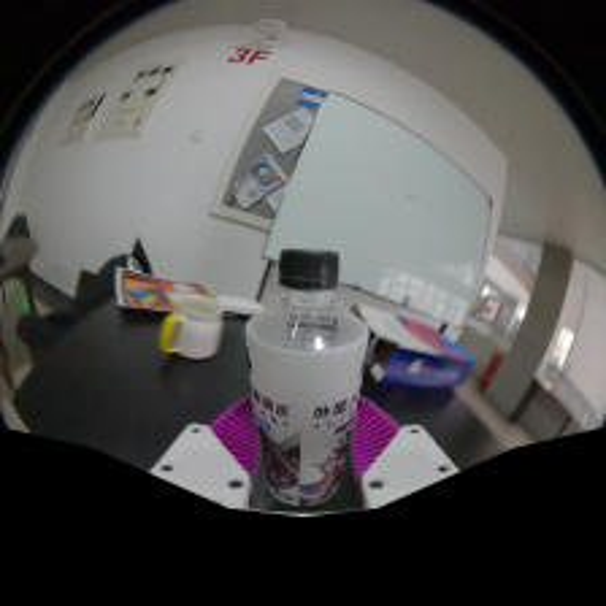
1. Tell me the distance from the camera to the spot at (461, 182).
39 inches
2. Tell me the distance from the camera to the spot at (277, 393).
4 inches
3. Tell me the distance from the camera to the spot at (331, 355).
3 inches
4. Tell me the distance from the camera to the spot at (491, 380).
111 inches
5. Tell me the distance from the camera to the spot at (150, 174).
42 inches
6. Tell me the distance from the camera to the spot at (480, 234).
43 inches
